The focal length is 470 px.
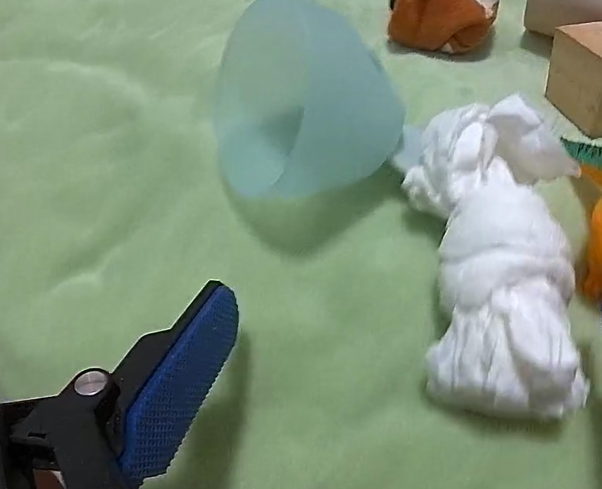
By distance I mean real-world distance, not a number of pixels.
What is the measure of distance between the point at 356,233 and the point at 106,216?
0.10 meters

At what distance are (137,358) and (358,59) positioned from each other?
98 millimetres

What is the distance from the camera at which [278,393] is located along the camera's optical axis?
0.13 metres

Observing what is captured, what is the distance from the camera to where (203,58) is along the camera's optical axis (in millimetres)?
212

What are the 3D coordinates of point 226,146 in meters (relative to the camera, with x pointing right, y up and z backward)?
(-0.028, 0.035, -0.172)

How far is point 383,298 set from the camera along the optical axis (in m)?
0.14

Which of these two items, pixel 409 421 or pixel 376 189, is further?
pixel 376 189

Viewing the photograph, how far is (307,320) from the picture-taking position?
0.450 ft

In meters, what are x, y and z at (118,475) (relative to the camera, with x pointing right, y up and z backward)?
(-0.030, -0.036, -0.063)

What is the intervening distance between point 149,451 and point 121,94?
0.582 feet

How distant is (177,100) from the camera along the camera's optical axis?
19.8 centimetres

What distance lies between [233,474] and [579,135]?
16.8cm

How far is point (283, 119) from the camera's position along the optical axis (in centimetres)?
15.6

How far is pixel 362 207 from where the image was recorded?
0.499ft

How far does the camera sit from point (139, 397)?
3.20 inches

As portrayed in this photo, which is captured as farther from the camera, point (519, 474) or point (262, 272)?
point (262, 272)

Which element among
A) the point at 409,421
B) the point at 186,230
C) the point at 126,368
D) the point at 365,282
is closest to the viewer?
the point at 126,368

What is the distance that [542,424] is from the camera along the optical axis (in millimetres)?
107

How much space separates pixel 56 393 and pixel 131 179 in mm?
87

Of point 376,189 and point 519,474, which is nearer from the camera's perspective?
point 519,474

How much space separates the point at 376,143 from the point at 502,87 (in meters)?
0.07

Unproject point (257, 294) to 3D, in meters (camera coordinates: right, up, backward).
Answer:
(-0.014, -0.015, -0.144)

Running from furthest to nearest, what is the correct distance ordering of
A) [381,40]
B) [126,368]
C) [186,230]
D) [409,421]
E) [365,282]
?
1. [381,40]
2. [186,230]
3. [365,282]
4. [409,421]
5. [126,368]
